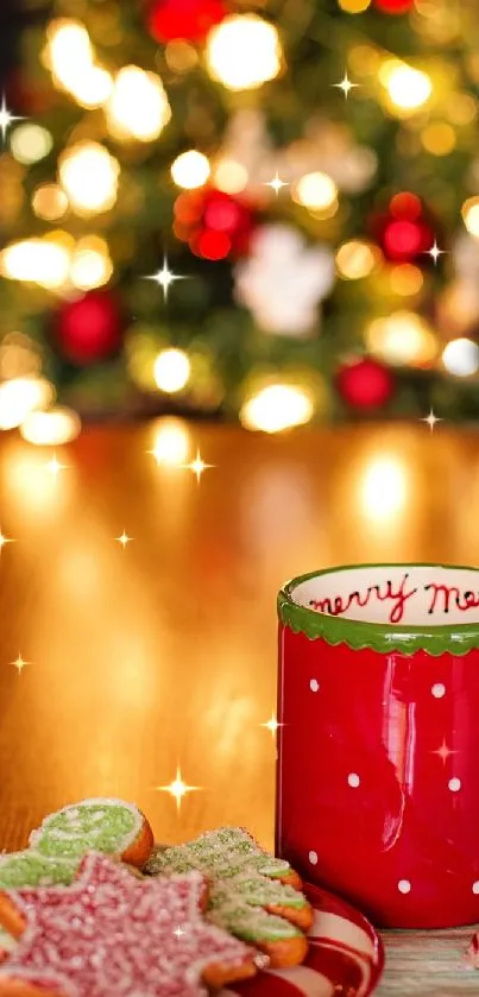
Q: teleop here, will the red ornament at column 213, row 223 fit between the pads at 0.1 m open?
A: Yep.
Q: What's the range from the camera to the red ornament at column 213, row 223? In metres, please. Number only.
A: 1.8
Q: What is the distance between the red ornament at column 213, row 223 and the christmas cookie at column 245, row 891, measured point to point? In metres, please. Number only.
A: 1.1
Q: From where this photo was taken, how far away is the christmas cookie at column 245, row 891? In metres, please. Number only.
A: 0.8
